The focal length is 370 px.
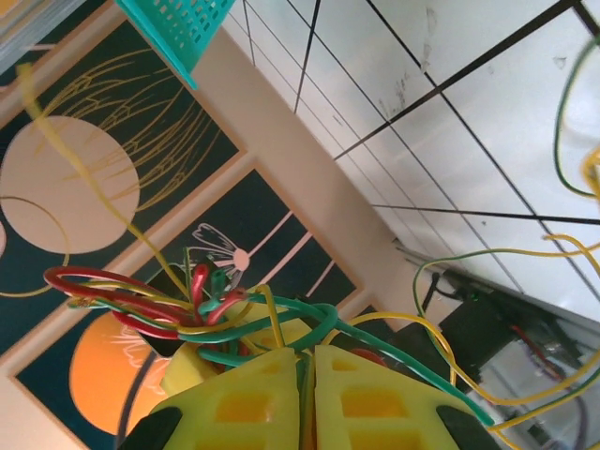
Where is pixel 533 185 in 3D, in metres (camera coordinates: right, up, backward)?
(0.132, 0.025, -0.206)

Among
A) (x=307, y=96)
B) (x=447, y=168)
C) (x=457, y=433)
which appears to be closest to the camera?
(x=457, y=433)

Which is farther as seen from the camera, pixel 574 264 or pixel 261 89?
pixel 261 89

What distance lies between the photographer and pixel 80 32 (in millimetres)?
659

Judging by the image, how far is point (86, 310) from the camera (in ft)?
2.31

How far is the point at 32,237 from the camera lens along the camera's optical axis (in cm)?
68.7

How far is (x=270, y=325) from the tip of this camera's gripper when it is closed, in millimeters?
37

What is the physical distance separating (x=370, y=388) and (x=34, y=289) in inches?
32.05

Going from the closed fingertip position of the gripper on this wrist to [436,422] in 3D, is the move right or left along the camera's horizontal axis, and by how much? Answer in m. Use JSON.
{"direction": "right", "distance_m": 0.019}

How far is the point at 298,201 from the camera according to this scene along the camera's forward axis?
2.328ft

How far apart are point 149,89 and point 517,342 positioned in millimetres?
697

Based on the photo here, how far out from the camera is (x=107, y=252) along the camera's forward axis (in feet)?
2.29

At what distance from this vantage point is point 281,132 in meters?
0.70

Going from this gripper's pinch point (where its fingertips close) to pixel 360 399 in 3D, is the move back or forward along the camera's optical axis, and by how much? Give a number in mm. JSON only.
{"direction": "back", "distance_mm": 22}

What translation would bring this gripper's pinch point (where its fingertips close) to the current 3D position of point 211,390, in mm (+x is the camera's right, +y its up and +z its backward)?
(-19, 4, 24)

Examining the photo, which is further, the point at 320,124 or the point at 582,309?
the point at 320,124

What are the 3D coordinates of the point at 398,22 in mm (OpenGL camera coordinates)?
(55, 113, -202)

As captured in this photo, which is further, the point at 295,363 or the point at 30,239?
the point at 30,239

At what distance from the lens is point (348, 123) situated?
1.350 feet

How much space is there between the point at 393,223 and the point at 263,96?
0.34m

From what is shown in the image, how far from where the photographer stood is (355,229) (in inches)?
28.35

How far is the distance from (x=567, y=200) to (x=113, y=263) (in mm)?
714

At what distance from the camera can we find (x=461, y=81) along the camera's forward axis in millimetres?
194

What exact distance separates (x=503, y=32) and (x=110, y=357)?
0.79 m

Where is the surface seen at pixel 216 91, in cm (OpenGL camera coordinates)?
(-15.5, 25.4, -68.3)

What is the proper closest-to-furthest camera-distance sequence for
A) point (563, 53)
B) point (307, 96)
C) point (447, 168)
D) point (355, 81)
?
point (563, 53) < point (447, 168) < point (355, 81) < point (307, 96)

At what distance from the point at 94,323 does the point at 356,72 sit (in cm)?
67.6
